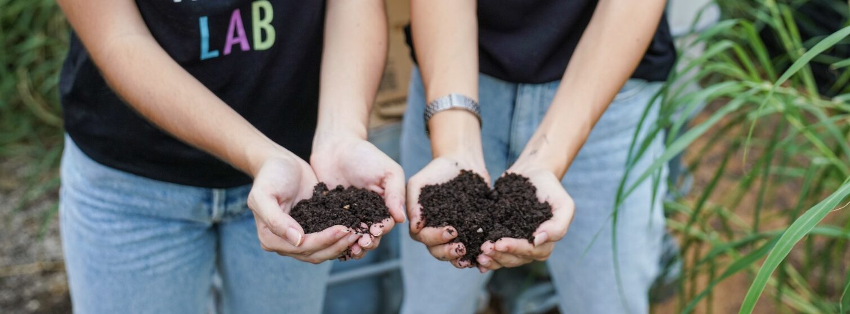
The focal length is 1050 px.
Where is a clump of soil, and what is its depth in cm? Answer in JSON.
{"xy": [483, 209], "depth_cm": 116.9}
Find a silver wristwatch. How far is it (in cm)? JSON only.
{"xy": [451, 105], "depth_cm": 118.9}
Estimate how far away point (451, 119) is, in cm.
118.8
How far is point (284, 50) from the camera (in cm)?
116.0
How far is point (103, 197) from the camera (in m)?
1.13
